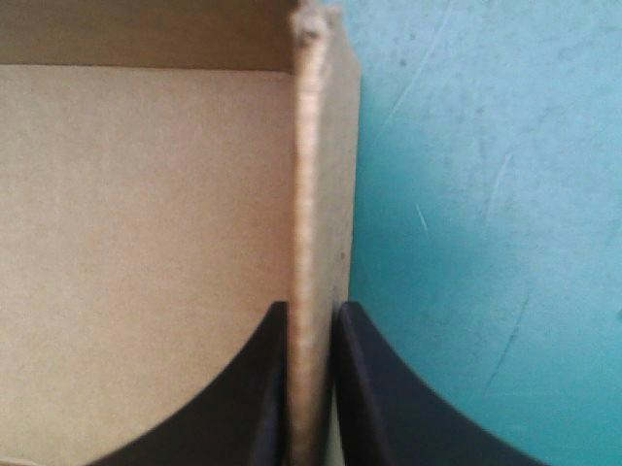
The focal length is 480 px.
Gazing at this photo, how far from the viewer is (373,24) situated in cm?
16.7

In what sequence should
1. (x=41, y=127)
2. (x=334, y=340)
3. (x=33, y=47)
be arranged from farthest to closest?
(x=41, y=127) → (x=33, y=47) → (x=334, y=340)

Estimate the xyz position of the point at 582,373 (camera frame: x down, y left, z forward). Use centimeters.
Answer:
(5.8, -9.7, 17.3)

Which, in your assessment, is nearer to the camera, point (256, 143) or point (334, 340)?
point (334, 340)

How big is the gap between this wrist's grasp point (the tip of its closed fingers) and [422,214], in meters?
0.072

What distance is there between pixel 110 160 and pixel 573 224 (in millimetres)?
171

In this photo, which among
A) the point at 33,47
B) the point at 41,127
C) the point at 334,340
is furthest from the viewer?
the point at 41,127

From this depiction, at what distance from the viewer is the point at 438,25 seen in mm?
164

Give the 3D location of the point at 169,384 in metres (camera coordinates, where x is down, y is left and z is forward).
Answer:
(0.072, 0.057, 0.198)

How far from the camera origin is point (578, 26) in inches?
6.19

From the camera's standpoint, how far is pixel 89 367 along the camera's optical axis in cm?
20.3

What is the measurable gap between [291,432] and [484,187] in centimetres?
11.4

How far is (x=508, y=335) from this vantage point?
0.175 m

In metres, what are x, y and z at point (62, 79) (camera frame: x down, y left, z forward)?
(-0.050, 0.094, 0.185)

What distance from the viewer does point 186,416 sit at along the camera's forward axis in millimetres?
71

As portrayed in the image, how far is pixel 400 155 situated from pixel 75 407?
172 millimetres

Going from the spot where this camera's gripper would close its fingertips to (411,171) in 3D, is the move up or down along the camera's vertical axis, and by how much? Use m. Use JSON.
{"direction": "up", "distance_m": 0.046}

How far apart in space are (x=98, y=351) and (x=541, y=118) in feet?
0.630

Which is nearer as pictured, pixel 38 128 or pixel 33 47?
pixel 33 47

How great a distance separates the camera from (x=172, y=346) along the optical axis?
19.5cm

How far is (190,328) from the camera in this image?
0.193 metres

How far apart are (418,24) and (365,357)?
0.120 metres

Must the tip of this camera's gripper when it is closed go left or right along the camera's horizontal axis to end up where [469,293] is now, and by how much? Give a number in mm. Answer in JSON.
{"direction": "right", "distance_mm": 57}

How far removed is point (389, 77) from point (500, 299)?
8.9 centimetres

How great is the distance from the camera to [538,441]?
179 millimetres

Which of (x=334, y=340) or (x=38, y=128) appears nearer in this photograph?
(x=334, y=340)

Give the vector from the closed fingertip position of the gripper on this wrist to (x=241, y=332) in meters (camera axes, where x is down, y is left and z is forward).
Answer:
(0.016, 0.028, 0.068)
